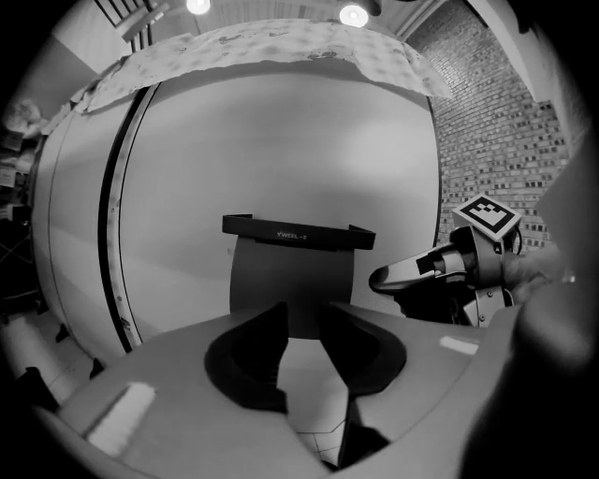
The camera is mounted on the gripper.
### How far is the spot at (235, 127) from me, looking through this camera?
about 230 mm

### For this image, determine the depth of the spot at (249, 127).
about 230 mm

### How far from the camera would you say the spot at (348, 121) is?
about 227 mm

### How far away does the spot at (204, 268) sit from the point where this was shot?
about 256 mm

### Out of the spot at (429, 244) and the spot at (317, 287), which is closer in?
the spot at (317, 287)

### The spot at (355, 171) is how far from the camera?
about 236 mm

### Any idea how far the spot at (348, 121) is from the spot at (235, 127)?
about 229 mm

